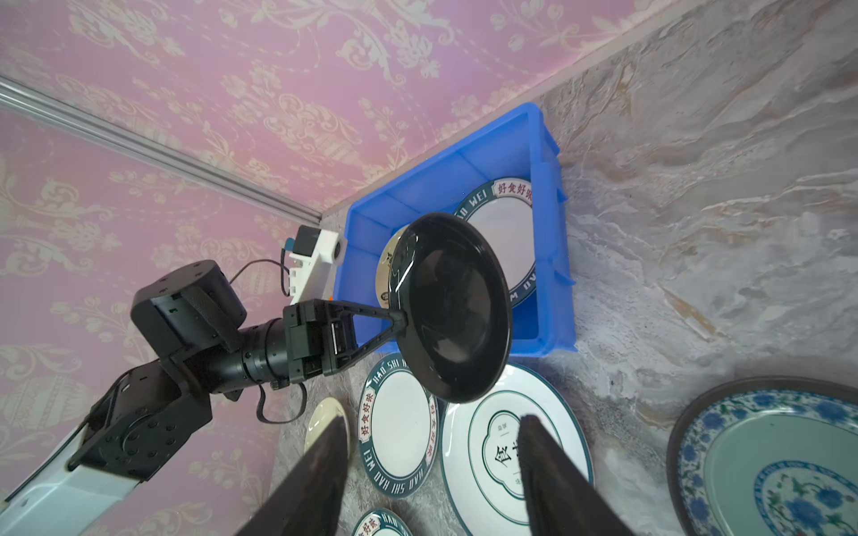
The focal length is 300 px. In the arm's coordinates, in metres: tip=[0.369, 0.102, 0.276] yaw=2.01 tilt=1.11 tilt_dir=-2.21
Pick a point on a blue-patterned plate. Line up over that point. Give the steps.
Blue-patterned plate: pixel (764, 440)
Spot straight below the gripper: (630, 419)
Error right in the picture ≈ 0.082 m
Error up in the picture ≈ -0.012 m
Picture right, in the arm's axes = (cos(yaw), sin(yaw)) = (cos(2.01), sin(2.01)) = (-0.425, 0.905)
Picture up, in the arm's axes = (-sin(yaw), cos(yaw)) = (-0.905, -0.425)
Move = error right × picture right + error up × picture up = 0.082 × (-0.425, 0.905) + (-0.012) × (-0.905, -0.425) = (-0.024, 0.079) m
Target = tip + move = (0.369, 0.102) + (-0.024, 0.079) = (0.345, 0.181) m
Distance to move = √((-0.024)² + 0.079²) = 0.083 m
Already lined up (within 0.02 m)? 0.083 ≥ 0.02, so no
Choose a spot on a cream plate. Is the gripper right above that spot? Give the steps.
Cream plate: pixel (481, 425)
Spot straight below the gripper: (630, 419)
Error right in the picture ≈ -0.160 m
Error up in the picture ≈ -0.007 m
Picture right, in the arm's axes = (cos(yaw), sin(yaw)) = (cos(2.01), sin(2.01)) = (-0.425, 0.905)
Picture up, in the arm's axes = (-sin(yaw), cos(yaw)) = (-0.905, -0.425)
Move = error right × picture right + error up × picture up = -0.160 × (-0.425, 0.905) + (-0.007) × (-0.905, -0.425) = (0.074, -0.142) m
Target = tip + move = (0.369, 0.102) + (0.074, -0.142) = (0.443, -0.040) m
Distance to move = √(0.074² + (-0.142)²) = 0.160 m
Lined up (within 0.02 m)? 0.160 ≥ 0.02, so no
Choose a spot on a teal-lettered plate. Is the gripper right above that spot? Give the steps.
Teal-lettered plate: pixel (397, 414)
Spot straight below the gripper: (630, 419)
Error right in the picture ≈ -0.311 m
Error up in the picture ≈ 0.005 m
Picture right, in the arm's axes = (cos(yaw), sin(yaw)) = (cos(2.01), sin(2.01)) = (-0.425, 0.905)
Picture up, in the arm's axes = (-sin(yaw), cos(yaw)) = (-0.905, -0.425)
Move = error right × picture right + error up × picture up = -0.311 × (-0.425, 0.905) + 0.005 × (-0.905, -0.425) = (0.128, -0.284) m
Target = tip + move = (0.369, 0.102) + (0.128, -0.284) = (0.497, -0.182) m
Distance to move = √(0.128² + (-0.284)²) = 0.312 m
Lined up (within 0.02 m)? 0.312 ≥ 0.02, so no
